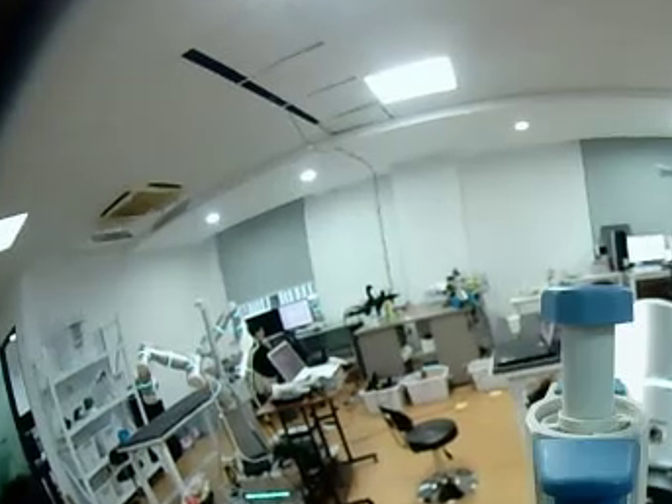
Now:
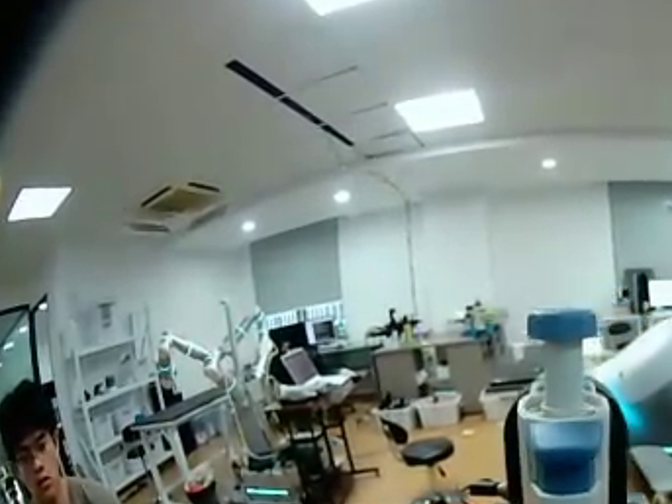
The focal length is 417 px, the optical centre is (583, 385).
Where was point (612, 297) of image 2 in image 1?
[590, 255]
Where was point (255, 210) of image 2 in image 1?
[219, 201]
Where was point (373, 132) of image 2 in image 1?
[339, 108]
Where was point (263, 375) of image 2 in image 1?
[247, 373]
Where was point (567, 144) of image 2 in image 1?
[540, 105]
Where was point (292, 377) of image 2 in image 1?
[281, 373]
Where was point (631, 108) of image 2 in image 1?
[610, 68]
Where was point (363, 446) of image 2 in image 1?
[356, 430]
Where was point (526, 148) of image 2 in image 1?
[498, 112]
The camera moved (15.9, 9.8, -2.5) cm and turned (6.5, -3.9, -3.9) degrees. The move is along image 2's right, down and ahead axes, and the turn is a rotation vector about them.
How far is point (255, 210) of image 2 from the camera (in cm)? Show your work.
Match in image 1: (219, 201)
Lens distortion: too large to triangulate
Estimated depth ≈ 324.3 cm
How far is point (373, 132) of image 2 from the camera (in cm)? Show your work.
Match in image 1: (339, 108)
Lens distortion: too large to triangulate
Estimated depth ≈ 257.0 cm
